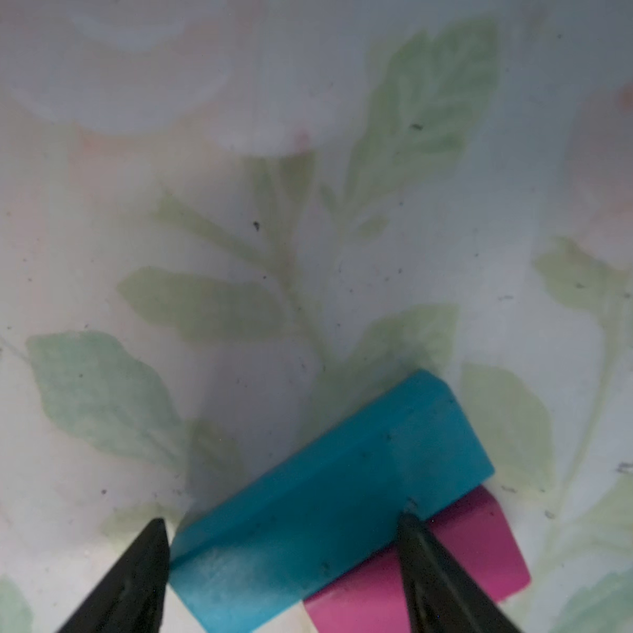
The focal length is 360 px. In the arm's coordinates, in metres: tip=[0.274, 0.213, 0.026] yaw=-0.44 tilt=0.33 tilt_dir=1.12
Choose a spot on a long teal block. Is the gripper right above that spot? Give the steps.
Long teal block: pixel (295, 530)
Going straight down, the gripper lands at: (273, 527)
Error right in the picture ≈ 0.006 m
Error up in the picture ≈ -0.001 m
Picture right, in the arm's axes = (cos(yaw), sin(yaw)) = (cos(-0.44), sin(-0.44)) = (0.905, -0.426)
Picture up, in the arm's axes = (-sin(yaw), cos(yaw)) = (0.426, 0.905)
Move = error right * picture right + error up * picture up = 0.006 * (0.905, -0.426) + (-0.001) * (0.426, 0.905) = (0.005, -0.003) m
New position = tip + move = (0.274, 0.213) + (0.005, -0.003) = (0.279, 0.210) m
Length of the move = sqrt(0.005^2 + (-0.003)^2) = 0.006 m
Lined up (within 0.02 m)? 0.006 < 0.02, so yes
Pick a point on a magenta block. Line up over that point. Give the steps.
Magenta block: pixel (362, 603)
Going straight down, the gripper lands at: (273, 527)
Error right in the picture ≈ 0.024 m
Error up in the picture ≈ -0.021 m
Picture right, in the arm's axes = (cos(yaw), sin(yaw)) = (cos(-0.44), sin(-0.44)) = (0.905, -0.426)
Picture up, in the arm's axes = (-sin(yaw), cos(yaw)) = (0.426, 0.905)
Move = error right * picture right + error up * picture up = 0.024 * (0.905, -0.426) + (-0.021) * (0.426, 0.905) = (0.013, -0.029) m
New position = tip + move = (0.274, 0.213) + (0.013, -0.029) = (0.287, 0.184) m
Length of the move = sqrt(0.013^2 + (-0.029)^2) = 0.032 m
Lined up to begin with (within 0.02 m)? 0.032 >= 0.02, so no
